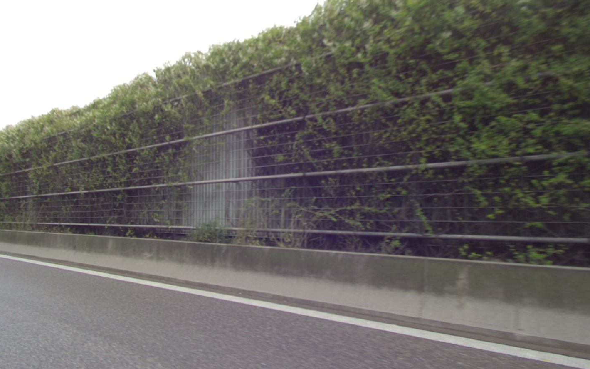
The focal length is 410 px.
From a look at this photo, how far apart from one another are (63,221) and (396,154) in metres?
11.8

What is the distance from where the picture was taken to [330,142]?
6939mm

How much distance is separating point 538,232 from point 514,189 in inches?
24.9

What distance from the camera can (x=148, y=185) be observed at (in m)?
10.6

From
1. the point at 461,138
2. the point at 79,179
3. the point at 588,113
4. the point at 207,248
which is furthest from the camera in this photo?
the point at 79,179

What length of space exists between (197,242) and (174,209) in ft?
6.91

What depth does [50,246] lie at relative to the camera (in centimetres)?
1219

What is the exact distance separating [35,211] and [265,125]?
11.3 m

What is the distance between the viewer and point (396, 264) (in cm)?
577

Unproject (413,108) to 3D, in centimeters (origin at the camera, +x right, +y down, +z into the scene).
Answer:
(171, -107, 630)

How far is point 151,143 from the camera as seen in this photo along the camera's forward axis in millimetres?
10502

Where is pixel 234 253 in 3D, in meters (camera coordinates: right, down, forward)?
(-1.12, 1.25, 7.54)

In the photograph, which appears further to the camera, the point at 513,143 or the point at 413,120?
the point at 413,120

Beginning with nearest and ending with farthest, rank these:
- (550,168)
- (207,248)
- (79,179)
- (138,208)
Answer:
1. (550,168)
2. (207,248)
3. (138,208)
4. (79,179)

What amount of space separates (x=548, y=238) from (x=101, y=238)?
31.7 feet

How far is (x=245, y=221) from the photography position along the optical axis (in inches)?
307

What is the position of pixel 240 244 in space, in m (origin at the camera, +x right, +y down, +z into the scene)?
(-1.02, 1.09, 7.63)

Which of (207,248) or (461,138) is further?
(207,248)

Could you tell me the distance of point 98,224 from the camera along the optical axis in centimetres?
1207

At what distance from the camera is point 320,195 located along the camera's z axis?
7562mm

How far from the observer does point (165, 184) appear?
993 centimetres

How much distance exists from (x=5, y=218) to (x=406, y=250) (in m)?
15.9

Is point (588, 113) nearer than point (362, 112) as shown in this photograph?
Yes
